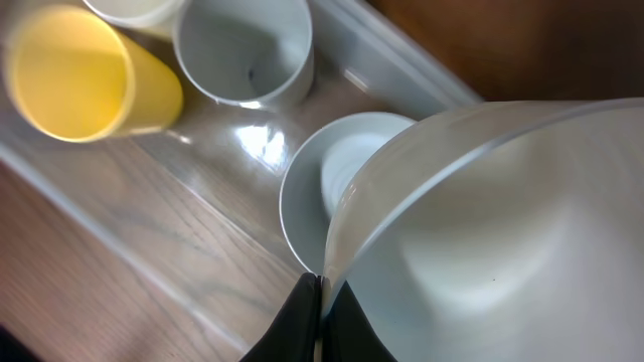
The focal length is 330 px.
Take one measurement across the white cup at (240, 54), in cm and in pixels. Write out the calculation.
Real span ≈ 8.5 cm
Endpoints: (177, 54), (312, 54)
Apparent span = 312 − 177 = 135 px
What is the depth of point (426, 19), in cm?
24.8
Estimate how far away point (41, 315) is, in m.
0.307
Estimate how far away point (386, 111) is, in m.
0.259
